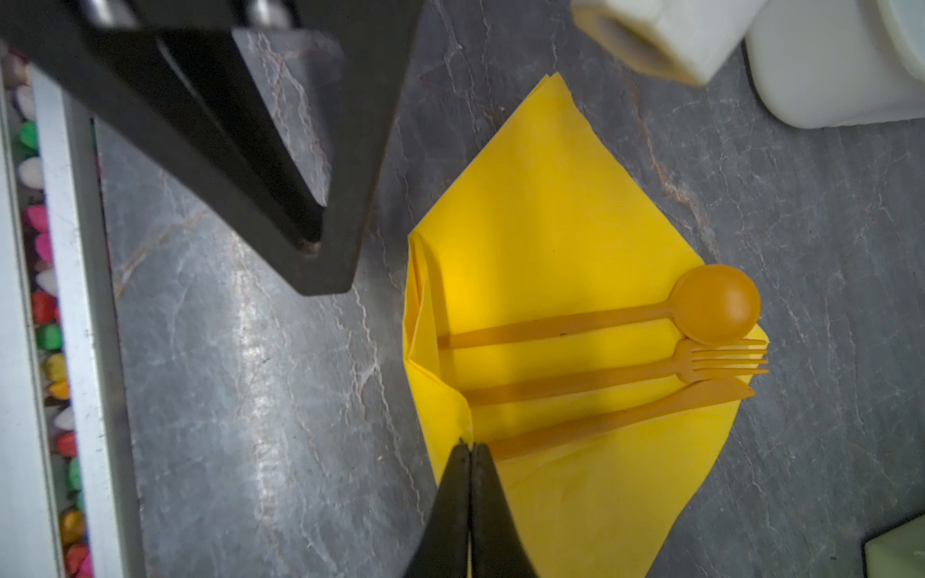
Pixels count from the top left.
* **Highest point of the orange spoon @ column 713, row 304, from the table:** 2.1 centimetres
